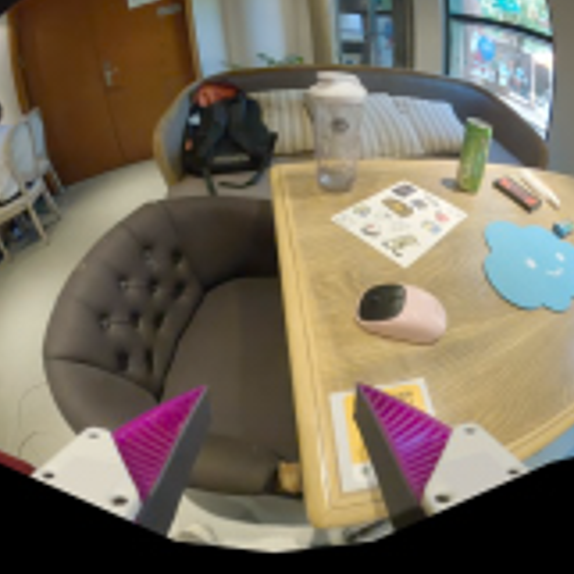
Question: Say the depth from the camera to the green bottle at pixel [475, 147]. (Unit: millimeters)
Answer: 475 millimetres

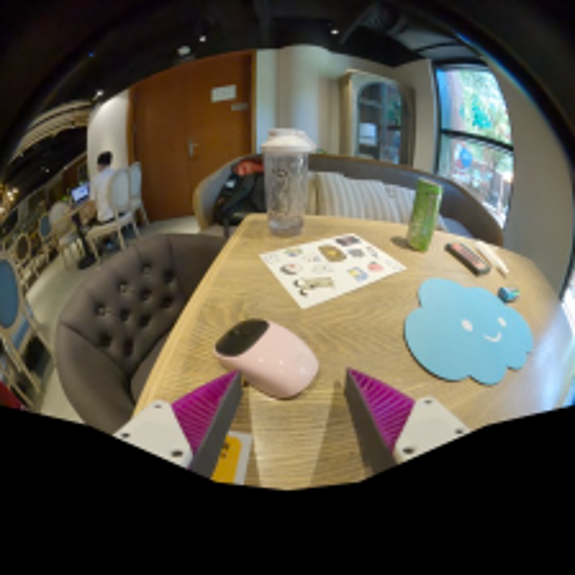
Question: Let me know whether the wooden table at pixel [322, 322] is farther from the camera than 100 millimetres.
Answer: yep

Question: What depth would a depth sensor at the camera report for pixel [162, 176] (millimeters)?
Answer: 2542 millimetres

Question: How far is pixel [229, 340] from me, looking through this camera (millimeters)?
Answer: 215 millimetres

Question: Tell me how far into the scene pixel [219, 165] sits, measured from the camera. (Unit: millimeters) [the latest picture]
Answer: 2585 millimetres

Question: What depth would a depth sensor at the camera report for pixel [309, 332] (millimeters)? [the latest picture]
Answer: 250 millimetres

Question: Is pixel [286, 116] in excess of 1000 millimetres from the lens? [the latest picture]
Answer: yep

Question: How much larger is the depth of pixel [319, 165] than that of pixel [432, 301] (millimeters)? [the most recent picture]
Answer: 1039 millimetres

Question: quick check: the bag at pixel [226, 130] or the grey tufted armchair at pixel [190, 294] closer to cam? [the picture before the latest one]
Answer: the grey tufted armchair

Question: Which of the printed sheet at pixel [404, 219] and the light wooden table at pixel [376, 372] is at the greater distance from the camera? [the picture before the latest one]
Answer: the printed sheet

